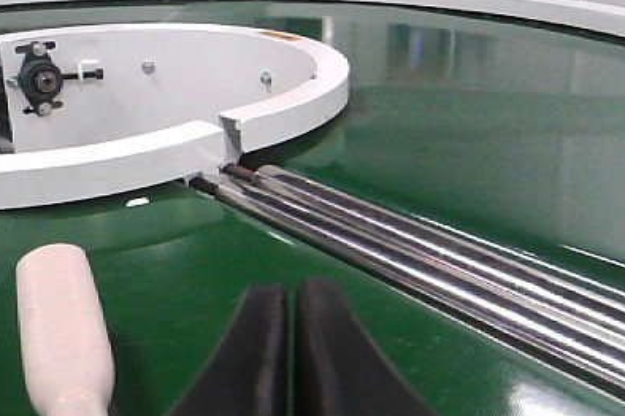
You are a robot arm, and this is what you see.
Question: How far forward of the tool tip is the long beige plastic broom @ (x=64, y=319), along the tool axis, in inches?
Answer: 8.5 in forward.

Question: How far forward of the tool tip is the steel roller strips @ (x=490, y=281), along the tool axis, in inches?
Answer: 13.4 in forward.

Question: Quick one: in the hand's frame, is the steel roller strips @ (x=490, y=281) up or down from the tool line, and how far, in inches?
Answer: The gripper's vertical error to the steel roller strips @ (x=490, y=281), expressed in its own frame, is 7.7 in down.

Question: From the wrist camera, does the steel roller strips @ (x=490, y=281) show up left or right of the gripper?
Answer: Going by the photo, right.

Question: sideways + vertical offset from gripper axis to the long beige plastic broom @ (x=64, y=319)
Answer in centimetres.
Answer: Aligning the claw with the long beige plastic broom @ (x=64, y=319) in the end effector's frame takes 10.2 cm to the left and 14.0 cm down.

